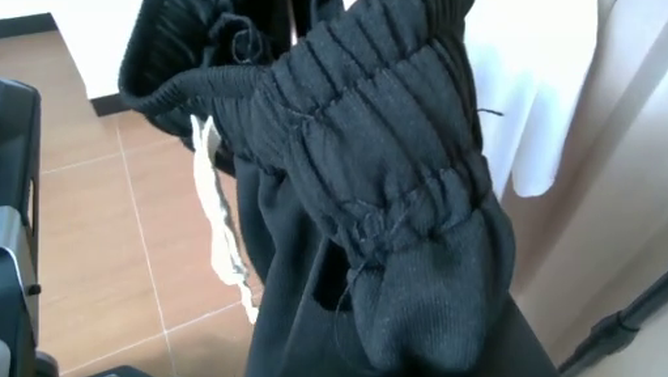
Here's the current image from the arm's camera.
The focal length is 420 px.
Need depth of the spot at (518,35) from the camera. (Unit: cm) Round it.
57 cm
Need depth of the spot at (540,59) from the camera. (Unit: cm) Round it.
57 cm
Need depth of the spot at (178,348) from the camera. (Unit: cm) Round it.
118 cm
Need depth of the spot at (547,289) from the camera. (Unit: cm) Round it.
88 cm
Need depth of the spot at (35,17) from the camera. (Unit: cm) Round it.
207 cm
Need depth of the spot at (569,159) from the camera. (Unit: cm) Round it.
69 cm
